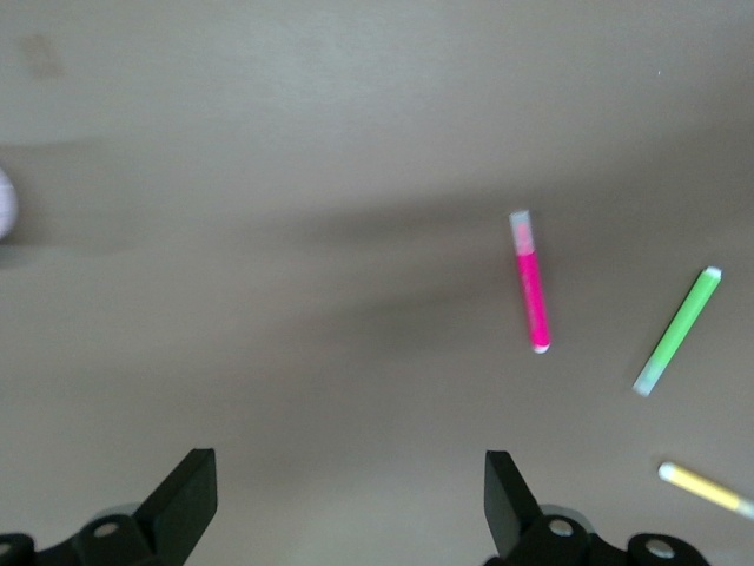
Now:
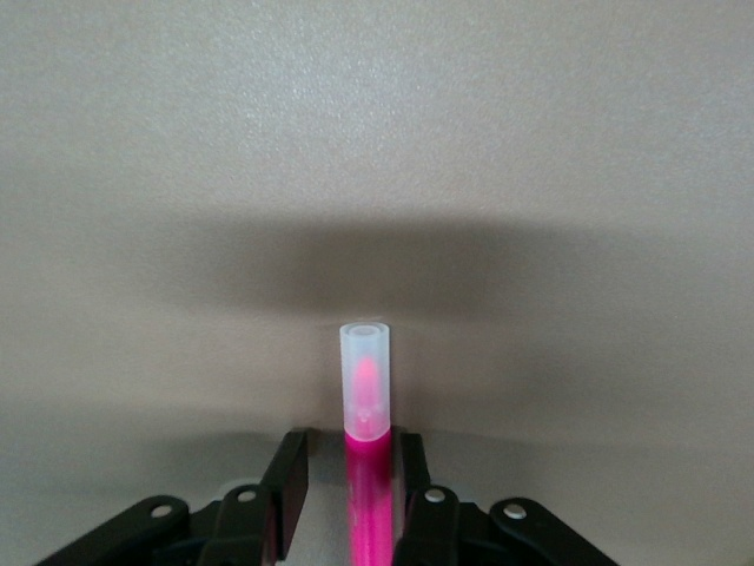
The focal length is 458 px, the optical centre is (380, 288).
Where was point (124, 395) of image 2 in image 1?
[427, 262]
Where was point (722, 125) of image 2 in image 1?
[636, 100]
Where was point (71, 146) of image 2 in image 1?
[401, 169]
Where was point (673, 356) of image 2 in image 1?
[639, 192]
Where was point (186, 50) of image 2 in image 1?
[439, 125]
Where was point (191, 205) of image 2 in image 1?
[446, 180]
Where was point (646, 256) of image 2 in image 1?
[619, 156]
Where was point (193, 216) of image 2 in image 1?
[448, 184]
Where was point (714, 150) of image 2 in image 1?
[636, 110]
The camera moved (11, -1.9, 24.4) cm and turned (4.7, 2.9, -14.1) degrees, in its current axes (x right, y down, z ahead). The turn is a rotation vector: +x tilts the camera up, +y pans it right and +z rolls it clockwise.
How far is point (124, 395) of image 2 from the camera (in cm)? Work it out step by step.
Same point in image 1: (427, 262)
Lens distortion: small
Without the rotation = (427, 262) rotated by (-4.7, -2.9, 14.1) degrees = (404, 309)
Shift in x = 404 - 124 = 280 px
Pixels from centre = 404 - 380 = 24 px
Depth = (focal length * move right - pixels from centre * move ahead) / shift = (458 * 11 - 24 * 24.4) / 280 = (5038 - 585.6) / 280 = 4452.4 / 280 = 15.9 cm
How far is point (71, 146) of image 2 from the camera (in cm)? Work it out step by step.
Same point in image 1: (401, 169)
Lens distortion: small
Without the rotation = (401, 169) rotated by (-4.7, -2.9, 14.1) degrees = (401, 214)
Shift in x = 401 - 71 = 330 px
Pixels from centre = 401 - 380 = 21 px
Depth = (focal length * move right - pixels from centre * move ahead) / shift = (458 * 11 - 21 * 24.4) / 330 = (5038 - 512.4) / 330 = 4525.6 / 330 = 13.7 cm
